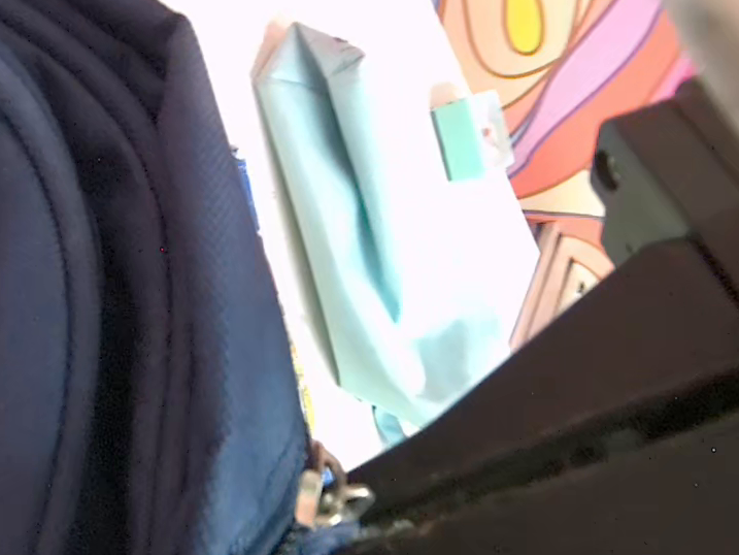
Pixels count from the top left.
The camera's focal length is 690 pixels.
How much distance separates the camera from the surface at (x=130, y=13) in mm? 95 millimetres
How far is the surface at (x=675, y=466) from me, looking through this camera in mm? 109 millimetres
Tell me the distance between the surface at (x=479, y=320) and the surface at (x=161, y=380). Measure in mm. 378 millimetres
